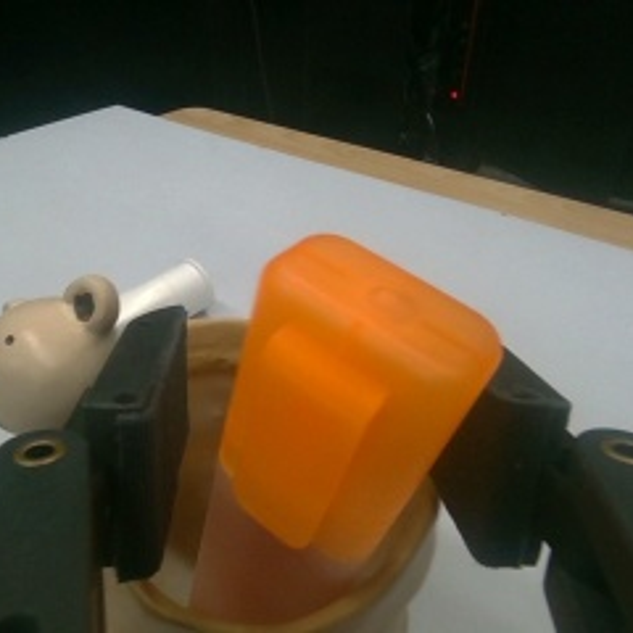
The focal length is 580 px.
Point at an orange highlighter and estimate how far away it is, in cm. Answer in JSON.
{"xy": [373, 354], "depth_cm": 6.3}
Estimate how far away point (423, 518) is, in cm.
8.0
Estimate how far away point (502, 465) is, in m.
0.071
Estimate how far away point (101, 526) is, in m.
0.061
